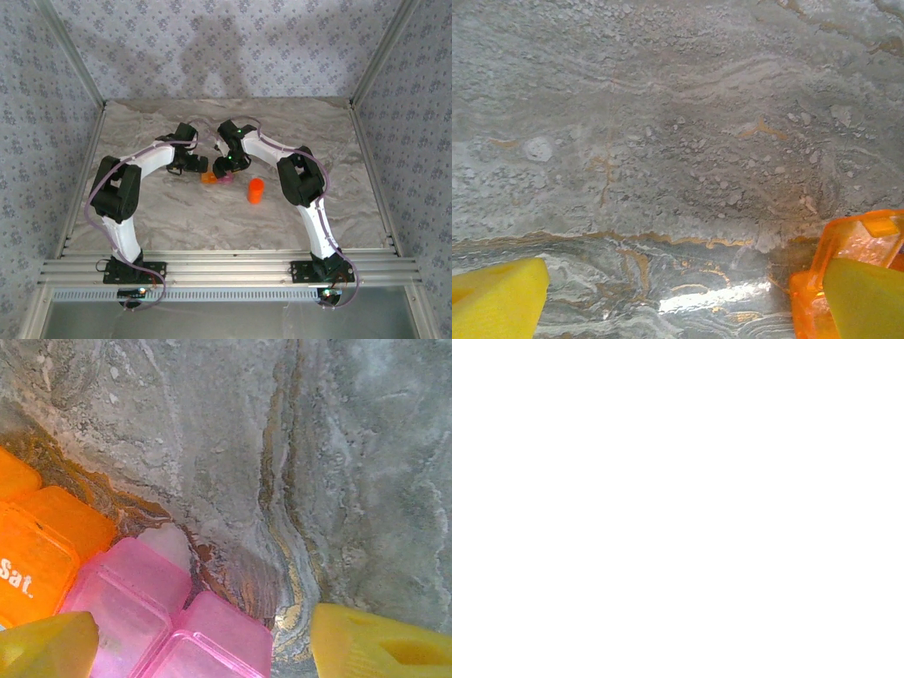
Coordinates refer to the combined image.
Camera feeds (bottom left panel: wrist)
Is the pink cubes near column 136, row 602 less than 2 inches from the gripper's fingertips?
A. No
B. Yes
B
